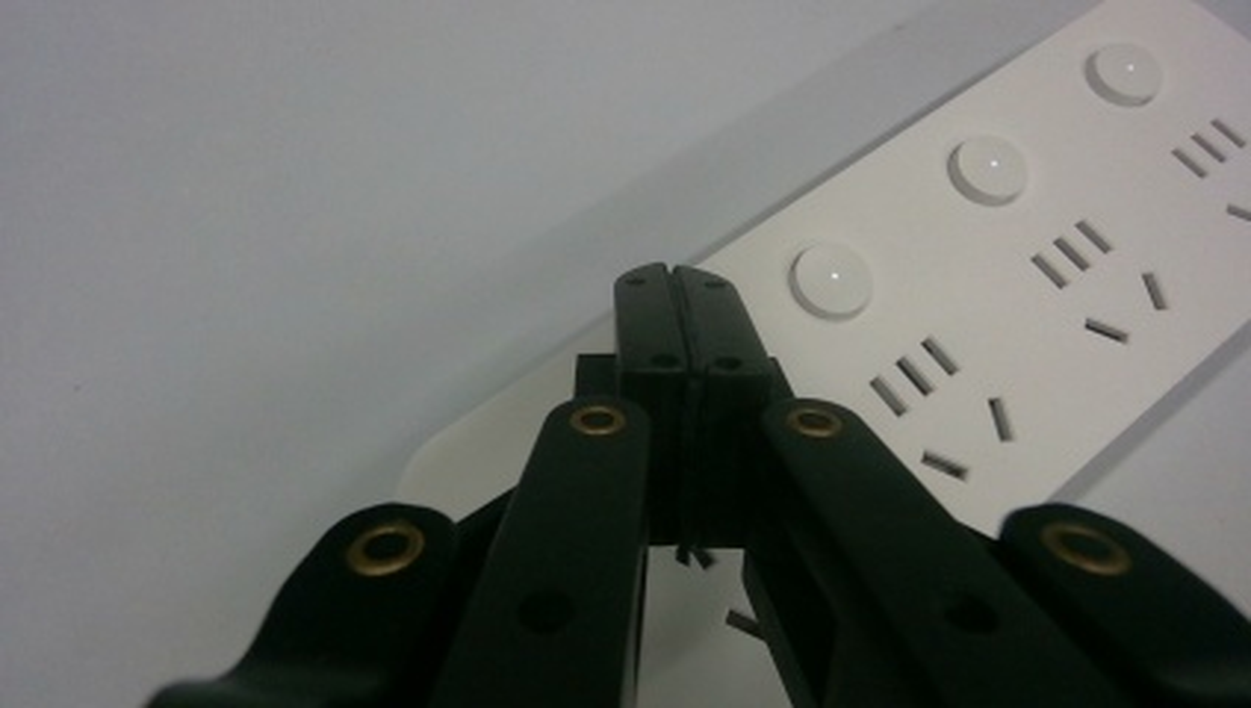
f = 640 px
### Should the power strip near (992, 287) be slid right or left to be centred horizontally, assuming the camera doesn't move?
left

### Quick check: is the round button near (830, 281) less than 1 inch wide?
yes

